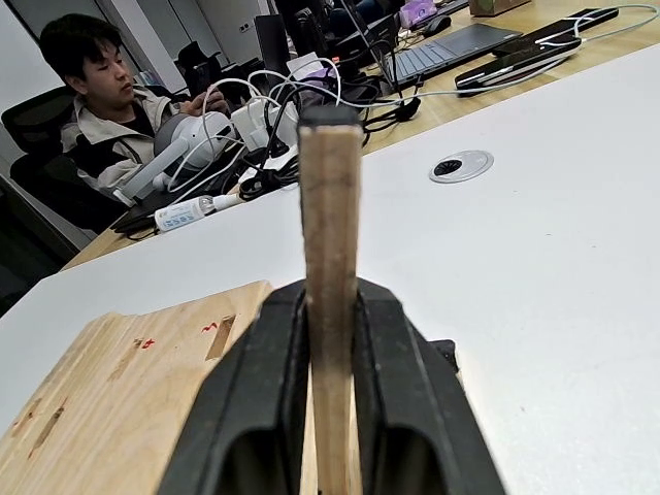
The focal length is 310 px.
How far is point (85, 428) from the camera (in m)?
0.200
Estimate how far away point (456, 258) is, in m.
0.219
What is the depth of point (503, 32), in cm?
62.7
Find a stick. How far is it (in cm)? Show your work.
Position in the image: (330, 237)
Endpoints: (305, 300), (355, 300)
Span in pixels = 355 - 305 = 50 px
True span ≈ 1.2 cm
Depth = focal length × true span / span in pixels = 310 × 1.2 / 50 = 7.4 cm
